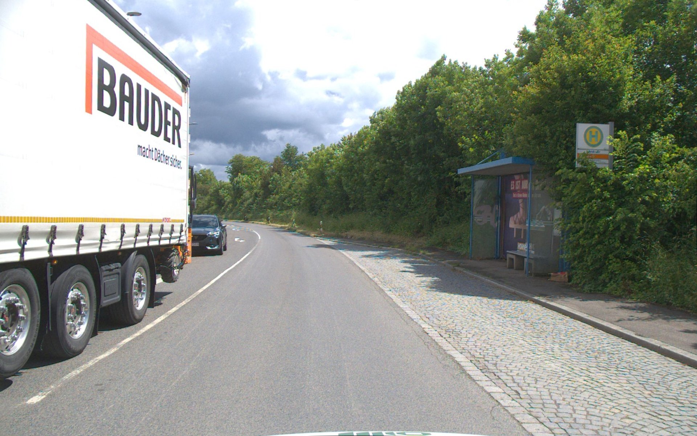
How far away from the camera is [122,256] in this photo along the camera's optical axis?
26.8ft

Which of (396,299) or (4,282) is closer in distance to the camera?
(4,282)

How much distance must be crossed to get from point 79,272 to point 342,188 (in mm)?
41882

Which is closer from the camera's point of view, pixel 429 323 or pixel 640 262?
pixel 429 323

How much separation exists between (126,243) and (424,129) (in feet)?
74.2

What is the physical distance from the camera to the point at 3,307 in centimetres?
493

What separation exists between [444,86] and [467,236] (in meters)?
7.21

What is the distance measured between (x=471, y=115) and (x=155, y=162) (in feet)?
63.4

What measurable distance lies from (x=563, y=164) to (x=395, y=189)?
19.3m

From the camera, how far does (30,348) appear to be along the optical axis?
5498 millimetres

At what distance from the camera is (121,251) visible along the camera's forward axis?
769 cm

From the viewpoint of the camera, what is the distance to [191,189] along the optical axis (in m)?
10.8

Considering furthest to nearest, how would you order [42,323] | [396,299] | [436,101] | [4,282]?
[436,101] > [396,299] > [42,323] > [4,282]

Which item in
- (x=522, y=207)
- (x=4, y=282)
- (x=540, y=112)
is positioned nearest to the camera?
(x=4, y=282)

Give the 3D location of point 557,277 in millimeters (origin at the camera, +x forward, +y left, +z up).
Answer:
(13810, -4793, -1402)

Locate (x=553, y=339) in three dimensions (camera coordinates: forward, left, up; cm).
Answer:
(759, -258, -155)

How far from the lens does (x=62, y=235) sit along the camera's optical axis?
5.87m

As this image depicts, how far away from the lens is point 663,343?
7.36 metres

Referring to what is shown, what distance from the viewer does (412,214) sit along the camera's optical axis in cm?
3168

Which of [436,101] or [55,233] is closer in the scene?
[55,233]

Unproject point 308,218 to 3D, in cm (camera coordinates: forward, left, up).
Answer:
(6000, 467, -35)

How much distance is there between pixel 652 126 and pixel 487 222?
6957 mm

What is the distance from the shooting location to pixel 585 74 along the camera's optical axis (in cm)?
1275
